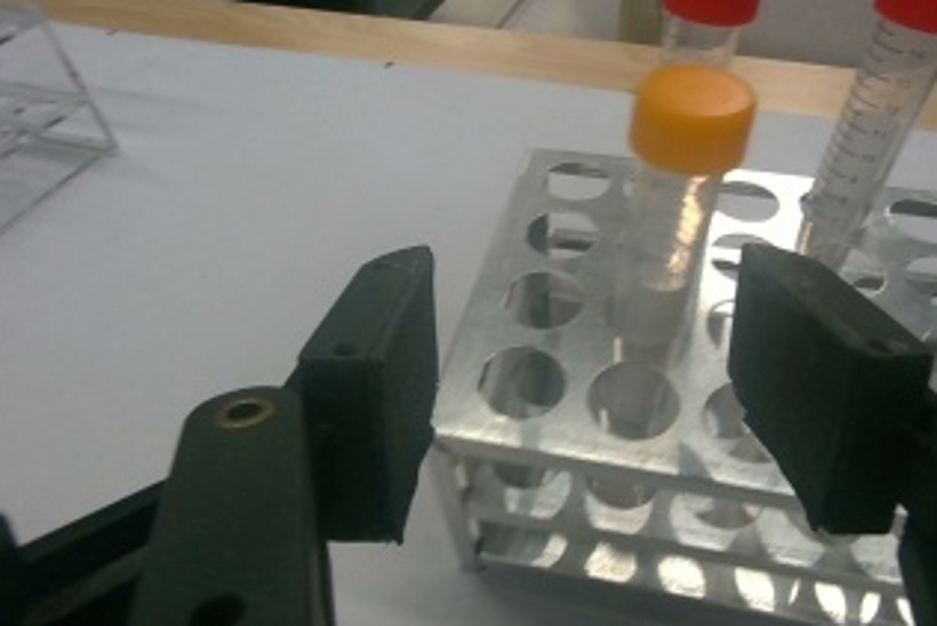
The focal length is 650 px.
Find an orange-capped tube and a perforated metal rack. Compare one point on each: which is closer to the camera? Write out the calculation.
Orange-capped tube: at (695, 102), depth ≈ 10.7 cm
Perforated metal rack: at (612, 517), depth ≈ 14.5 cm
Compare the depths: 10.7 < 14.5
Closer to the camera: orange-capped tube
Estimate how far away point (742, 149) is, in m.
0.111
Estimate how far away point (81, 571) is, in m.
0.063
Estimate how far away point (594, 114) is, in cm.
34.1
